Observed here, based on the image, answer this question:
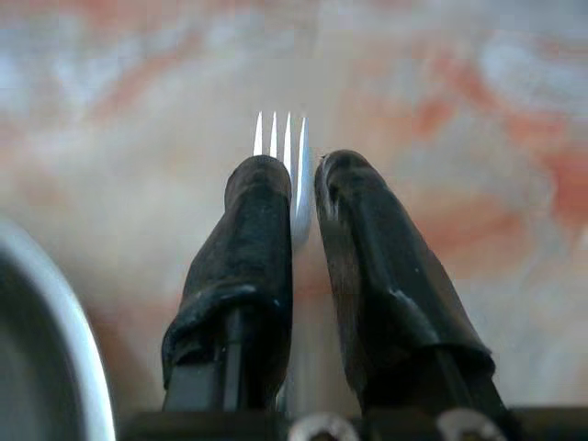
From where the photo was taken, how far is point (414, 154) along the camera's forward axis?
6.79 inches

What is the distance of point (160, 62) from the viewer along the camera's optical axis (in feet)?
0.69

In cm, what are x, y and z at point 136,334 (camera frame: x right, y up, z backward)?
(-4.9, -3.7, -11.7)

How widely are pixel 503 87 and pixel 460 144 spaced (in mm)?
58

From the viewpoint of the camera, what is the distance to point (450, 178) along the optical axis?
0.16 metres

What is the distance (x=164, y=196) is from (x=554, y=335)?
14.9 centimetres

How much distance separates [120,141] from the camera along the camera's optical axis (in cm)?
17.0

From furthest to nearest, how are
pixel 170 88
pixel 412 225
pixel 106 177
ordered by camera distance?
pixel 170 88, pixel 106 177, pixel 412 225

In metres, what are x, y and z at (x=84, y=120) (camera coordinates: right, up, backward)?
(-0.101, 0.046, -0.178)

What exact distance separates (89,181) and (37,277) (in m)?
0.07

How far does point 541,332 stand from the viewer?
0.404 ft

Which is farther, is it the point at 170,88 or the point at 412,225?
the point at 170,88

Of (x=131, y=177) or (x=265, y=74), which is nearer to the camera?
(x=131, y=177)

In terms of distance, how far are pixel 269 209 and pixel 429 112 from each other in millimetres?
151

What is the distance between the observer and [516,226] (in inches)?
5.86

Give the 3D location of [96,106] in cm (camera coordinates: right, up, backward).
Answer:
(-9.8, 5.5, -18.5)

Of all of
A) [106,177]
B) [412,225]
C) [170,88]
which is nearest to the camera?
[412,225]

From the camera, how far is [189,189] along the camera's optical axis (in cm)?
15.4

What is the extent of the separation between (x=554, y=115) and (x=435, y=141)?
6.9 centimetres

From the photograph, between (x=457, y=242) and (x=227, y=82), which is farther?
(x=227, y=82)

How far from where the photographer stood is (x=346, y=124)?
7.16 inches

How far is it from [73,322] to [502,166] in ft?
0.58

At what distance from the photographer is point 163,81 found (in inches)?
7.86
